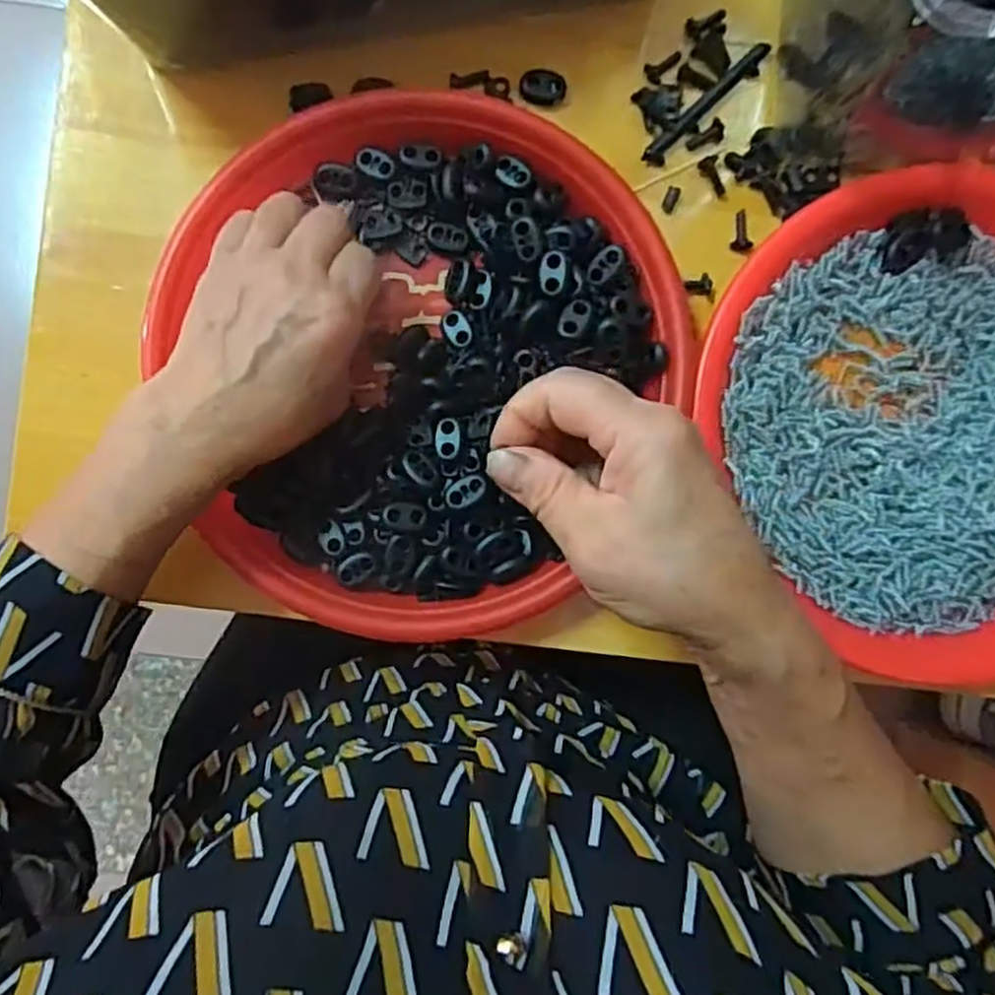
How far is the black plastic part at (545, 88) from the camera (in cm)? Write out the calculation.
Opposite edges: (517, 88), (567, 88)
True size: about 2.4 cm
Size in the image = 567 - 517 = 50 px
Focal length: about 770 px
Distance from the camera = focal length * true size / size in the image = 770 * 2.4 / 50 = 37.0 cm
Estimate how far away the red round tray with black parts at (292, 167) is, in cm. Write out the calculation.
Opposite edges: (141, 361), (700, 361)
True size: about 25.3 cm
Size in the image = 700 - 141 = 559 px
Distance from the camera = focal length * true size / size in the image = 770 * 25.3 / 559 = 34.8 cm
